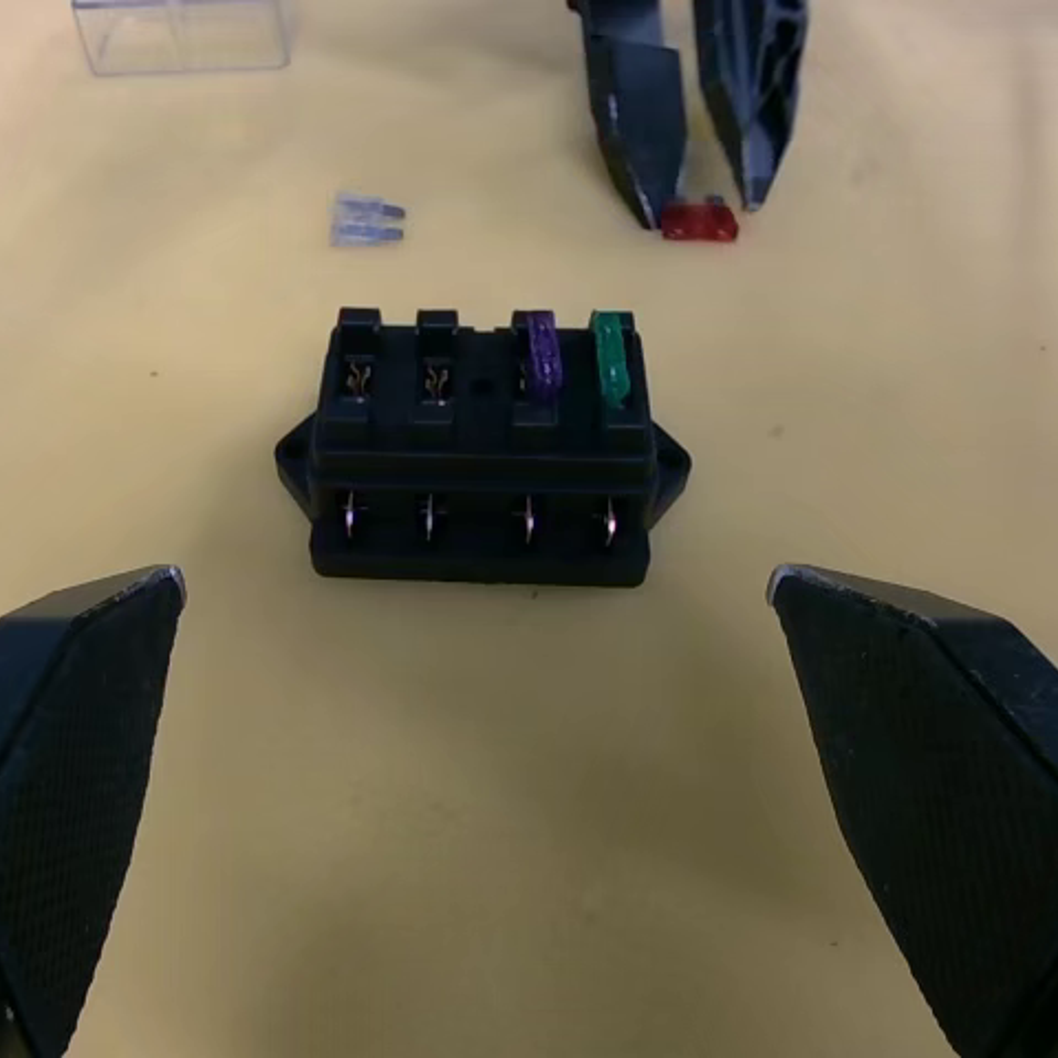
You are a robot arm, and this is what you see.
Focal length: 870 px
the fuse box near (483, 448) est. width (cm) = 4.9
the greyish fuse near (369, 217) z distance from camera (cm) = 23.7
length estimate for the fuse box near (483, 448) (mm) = 85
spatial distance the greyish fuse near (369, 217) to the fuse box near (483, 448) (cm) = 11.0
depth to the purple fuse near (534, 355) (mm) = 158
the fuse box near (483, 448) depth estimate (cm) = 15.5
